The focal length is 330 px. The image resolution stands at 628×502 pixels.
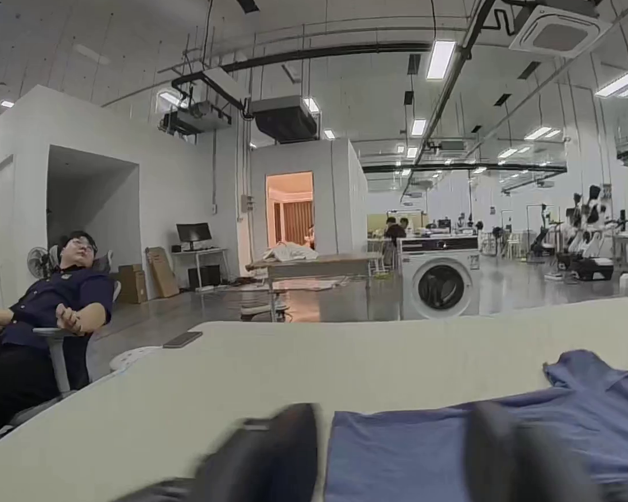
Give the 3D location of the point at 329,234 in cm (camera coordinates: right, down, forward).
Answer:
(35.2, -38.5, 739.1)

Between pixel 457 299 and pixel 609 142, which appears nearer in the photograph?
pixel 457 299

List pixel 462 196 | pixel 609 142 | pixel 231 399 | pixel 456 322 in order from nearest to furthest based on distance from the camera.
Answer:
pixel 231 399
pixel 456 322
pixel 609 142
pixel 462 196

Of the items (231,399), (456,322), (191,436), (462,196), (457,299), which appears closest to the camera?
(191,436)

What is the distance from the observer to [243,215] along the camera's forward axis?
7319 mm

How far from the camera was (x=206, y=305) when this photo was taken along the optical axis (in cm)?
471.1

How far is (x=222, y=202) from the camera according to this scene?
7085 mm

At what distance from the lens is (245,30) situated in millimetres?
5829

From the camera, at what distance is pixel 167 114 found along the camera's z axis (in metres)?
6.038

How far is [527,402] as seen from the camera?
472 millimetres

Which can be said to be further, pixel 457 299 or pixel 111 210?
pixel 111 210

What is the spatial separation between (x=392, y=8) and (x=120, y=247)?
664.7 cm

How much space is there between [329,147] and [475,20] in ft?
14.651

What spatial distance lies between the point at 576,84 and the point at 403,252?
7.247m

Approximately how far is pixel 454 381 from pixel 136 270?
18.298ft

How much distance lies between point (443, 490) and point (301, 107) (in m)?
6.444

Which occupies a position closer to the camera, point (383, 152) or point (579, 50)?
point (579, 50)

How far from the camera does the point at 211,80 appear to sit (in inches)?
182.97

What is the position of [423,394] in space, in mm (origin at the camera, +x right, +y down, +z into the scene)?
(218, 302, 605)

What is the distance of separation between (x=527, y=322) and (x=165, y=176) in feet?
21.022

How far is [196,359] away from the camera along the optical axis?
918mm

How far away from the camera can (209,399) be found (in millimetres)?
664

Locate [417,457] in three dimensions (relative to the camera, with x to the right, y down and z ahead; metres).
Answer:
(0.144, 0.317, 0.412)
